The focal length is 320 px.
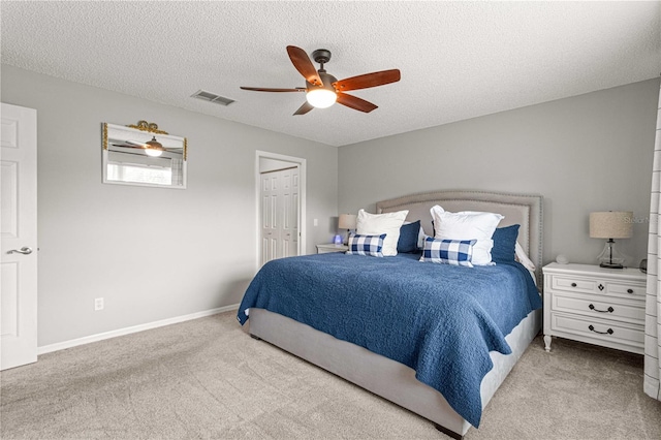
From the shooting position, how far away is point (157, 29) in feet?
7.15

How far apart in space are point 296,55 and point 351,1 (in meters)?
0.44

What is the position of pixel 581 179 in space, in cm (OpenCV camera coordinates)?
(251, -41, 321)

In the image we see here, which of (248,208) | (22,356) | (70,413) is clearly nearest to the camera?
(70,413)

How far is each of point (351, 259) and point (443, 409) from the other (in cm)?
161

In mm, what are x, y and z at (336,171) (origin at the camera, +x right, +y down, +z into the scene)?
(100, -842, 5633)

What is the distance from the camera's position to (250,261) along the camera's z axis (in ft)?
14.6

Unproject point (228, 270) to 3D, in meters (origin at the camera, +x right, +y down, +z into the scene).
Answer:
(-1.33, 0.66, 4.21)

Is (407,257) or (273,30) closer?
(273,30)

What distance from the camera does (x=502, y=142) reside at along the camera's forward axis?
3.75 meters

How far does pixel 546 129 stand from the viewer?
3426 mm

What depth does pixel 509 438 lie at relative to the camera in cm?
177

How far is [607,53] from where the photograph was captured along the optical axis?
242 centimetres

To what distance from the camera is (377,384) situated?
213cm

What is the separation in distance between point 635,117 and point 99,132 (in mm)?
5061

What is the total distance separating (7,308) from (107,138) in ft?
5.53

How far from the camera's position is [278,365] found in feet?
8.61

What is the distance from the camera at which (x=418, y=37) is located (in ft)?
7.35

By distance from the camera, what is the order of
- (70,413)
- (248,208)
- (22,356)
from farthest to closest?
(248,208)
(22,356)
(70,413)

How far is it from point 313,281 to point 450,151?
272 cm

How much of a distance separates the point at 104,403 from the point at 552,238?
13.6 ft

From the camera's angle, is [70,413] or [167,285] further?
[167,285]

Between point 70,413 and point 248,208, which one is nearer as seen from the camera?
point 70,413
